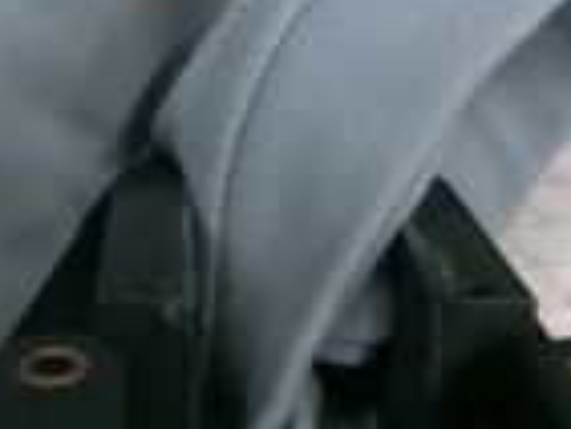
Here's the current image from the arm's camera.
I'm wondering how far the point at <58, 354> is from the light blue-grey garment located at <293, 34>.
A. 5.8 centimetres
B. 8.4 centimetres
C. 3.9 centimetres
C.

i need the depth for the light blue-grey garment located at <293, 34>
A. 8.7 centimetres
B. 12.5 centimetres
A.

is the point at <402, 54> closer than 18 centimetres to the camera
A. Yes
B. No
A.

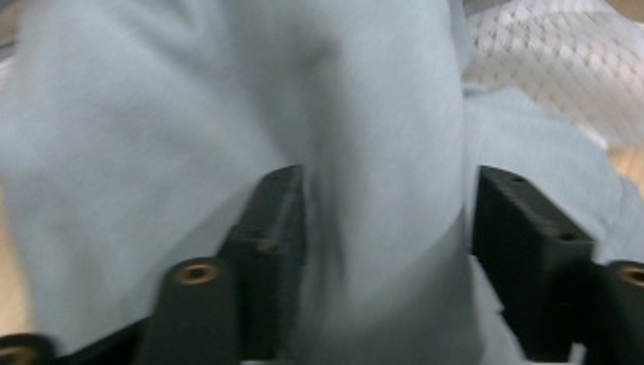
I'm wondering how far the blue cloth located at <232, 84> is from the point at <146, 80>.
2.1 centimetres

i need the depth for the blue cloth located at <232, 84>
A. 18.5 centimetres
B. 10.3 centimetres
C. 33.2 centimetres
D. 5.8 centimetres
B.

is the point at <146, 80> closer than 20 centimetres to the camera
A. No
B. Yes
B.

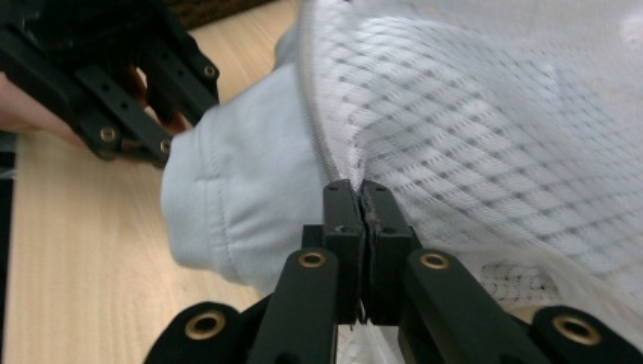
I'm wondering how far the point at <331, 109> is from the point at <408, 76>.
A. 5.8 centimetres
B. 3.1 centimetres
B.

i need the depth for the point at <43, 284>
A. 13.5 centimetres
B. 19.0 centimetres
B.

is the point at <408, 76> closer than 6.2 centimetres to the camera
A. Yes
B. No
B.

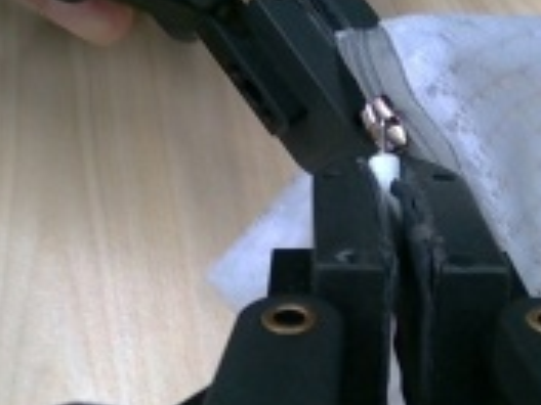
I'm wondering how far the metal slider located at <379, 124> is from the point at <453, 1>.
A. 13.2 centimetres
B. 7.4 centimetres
A.

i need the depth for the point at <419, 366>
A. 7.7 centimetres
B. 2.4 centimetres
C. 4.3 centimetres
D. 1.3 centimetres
A.

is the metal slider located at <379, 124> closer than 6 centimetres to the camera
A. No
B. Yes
A.

